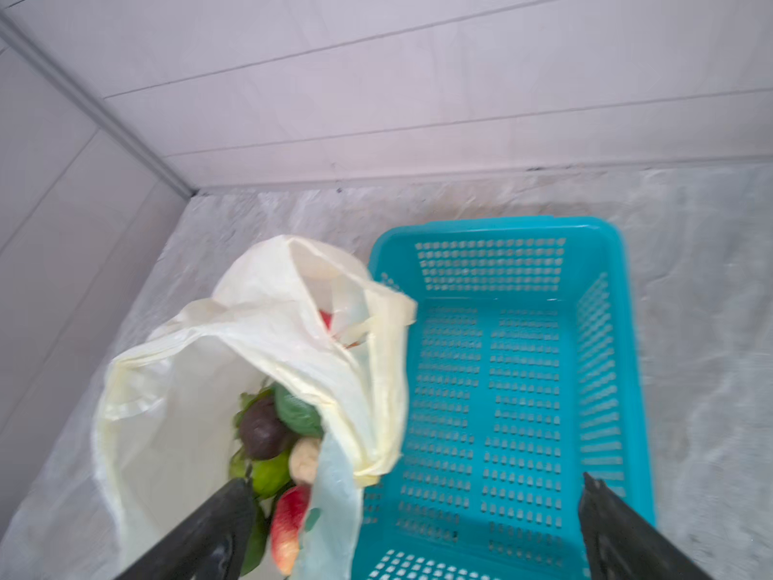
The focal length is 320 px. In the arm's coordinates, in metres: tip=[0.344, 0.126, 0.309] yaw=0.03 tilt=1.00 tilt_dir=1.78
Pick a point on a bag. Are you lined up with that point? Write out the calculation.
Bag: at (248, 335)
Spot straight below the gripper: (494, 496)
Gap right in the image ≈ -0.133 m
Gap up in the image ≈ 0.082 m
Image right, in the arm's axes = (cos(yaw), sin(yaw)) = (cos(0.03), sin(0.03)) = (1.000, 0.030)
Image up, in the arm's axes = (-sin(yaw), cos(yaw)) = (-0.030, 1.000)
Move = gap right × image right + gap up × image up = -0.133 × (1.000, 0.030) + 0.082 × (-0.030, 1.000) = (-0.135, 0.078) m
New position = tip + move = (0.344, 0.126) + (-0.135, 0.078) = (0.209, 0.204) m
Length of the move = √((-0.135)² + 0.078²) = 0.156 m
Lined up (within 0.02 m)? 0.156 ≥ 0.02, so no
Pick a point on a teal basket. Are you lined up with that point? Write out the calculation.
Teal basket: at (524, 415)
Spot straight below the gripper: (494, 496)
Gap right in the image ≈ 0.040 m
Gap up in the image ≈ 0.073 m
Image right, in the arm's axes = (cos(yaw), sin(yaw)) = (cos(0.03), sin(0.03)) = (1.000, 0.030)
Image up, in the arm's axes = (-sin(yaw), cos(yaw)) = (-0.030, 1.000)
Move = gap right × image right + gap up × image up = 0.040 × (1.000, 0.030) + 0.073 × (-0.030, 1.000) = (0.038, 0.074) m
New position = tip + move = (0.344, 0.126) + (0.038, 0.074) = (0.382, 0.200) m
Length of the move = √(0.038² + 0.074²) = 0.083 m
Lined up (within 0.02 m)? 0.083 ≥ 0.02, so no
